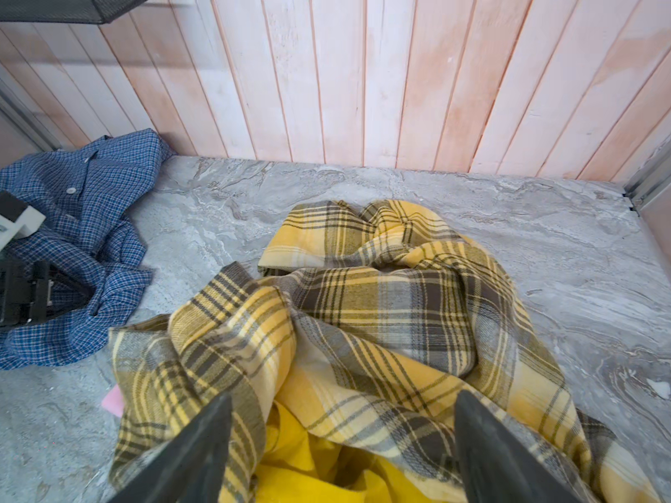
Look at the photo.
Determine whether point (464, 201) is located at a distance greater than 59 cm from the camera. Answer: Nope.
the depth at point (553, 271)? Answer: 38.9 cm.
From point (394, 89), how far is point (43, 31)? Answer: 58.1 cm.
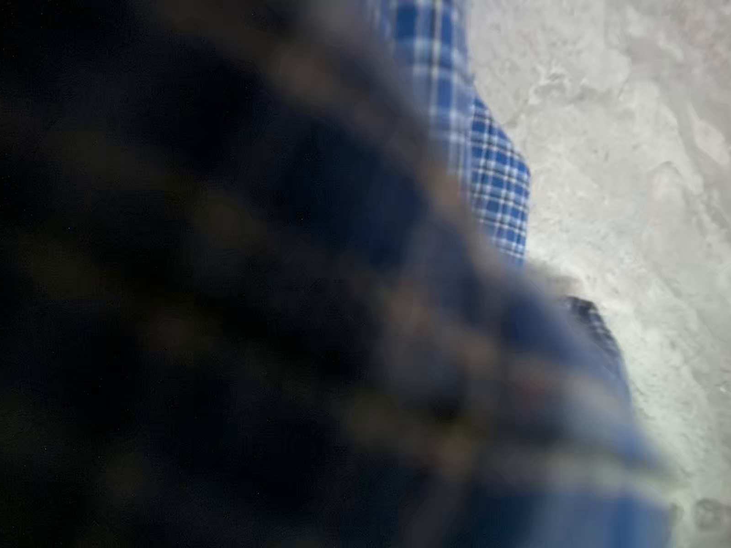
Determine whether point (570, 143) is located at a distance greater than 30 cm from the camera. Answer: Nope.
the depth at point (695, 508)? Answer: 14.0 cm.
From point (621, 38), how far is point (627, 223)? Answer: 6.7 cm.
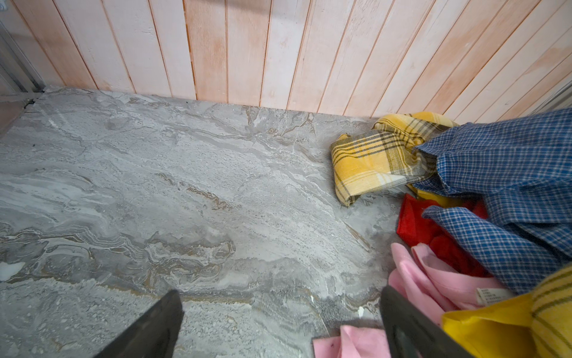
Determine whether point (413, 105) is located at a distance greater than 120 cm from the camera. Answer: Nope.
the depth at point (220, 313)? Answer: 21.6 cm.
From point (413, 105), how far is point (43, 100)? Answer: 74.6 cm.
